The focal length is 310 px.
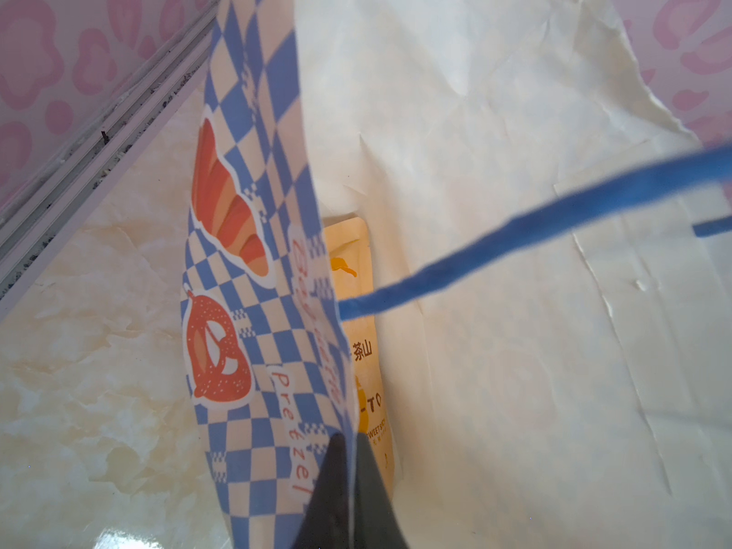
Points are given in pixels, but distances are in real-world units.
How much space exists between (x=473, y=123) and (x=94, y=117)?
0.440 metres

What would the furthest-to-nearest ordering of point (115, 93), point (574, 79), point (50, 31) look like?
point (115, 93), point (50, 31), point (574, 79)

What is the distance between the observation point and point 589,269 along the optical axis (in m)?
0.158

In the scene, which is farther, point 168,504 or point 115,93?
point 115,93

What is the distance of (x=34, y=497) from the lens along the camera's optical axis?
0.715 feet

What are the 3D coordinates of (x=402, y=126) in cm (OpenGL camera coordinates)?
(1.7, 6.7, -15.0)

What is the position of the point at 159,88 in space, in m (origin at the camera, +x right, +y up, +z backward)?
(-0.269, 0.226, -0.383)

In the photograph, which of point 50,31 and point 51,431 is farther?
point 50,31

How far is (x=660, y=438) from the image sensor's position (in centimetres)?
15.6

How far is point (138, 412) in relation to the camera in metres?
0.257

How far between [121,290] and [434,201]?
0.969ft

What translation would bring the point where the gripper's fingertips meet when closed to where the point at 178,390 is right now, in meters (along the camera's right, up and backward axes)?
(-0.167, -0.049, -0.180)

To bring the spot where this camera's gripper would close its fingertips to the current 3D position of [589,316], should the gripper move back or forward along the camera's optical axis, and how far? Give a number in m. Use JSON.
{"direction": "forward", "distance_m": 0.067}

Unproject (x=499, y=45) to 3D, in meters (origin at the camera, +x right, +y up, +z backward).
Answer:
(0.054, 0.088, -0.129)

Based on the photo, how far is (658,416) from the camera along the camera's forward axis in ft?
0.511

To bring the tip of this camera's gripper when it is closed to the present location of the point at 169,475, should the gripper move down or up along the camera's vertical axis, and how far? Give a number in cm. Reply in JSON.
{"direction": "down", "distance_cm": 11.0}

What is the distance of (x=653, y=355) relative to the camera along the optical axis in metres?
0.154

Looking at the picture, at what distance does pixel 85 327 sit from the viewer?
0.849 feet

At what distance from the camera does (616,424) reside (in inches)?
6.32

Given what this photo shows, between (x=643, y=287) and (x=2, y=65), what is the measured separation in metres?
0.474

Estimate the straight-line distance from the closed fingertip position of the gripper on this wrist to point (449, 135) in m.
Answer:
0.134

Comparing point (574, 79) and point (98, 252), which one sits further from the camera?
point (98, 252)

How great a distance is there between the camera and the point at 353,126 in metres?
0.151

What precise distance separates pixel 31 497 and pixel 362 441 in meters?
0.306

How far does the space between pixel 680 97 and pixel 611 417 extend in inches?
22.31

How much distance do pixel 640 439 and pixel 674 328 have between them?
0.053m

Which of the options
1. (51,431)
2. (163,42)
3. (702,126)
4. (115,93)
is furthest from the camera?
(702,126)
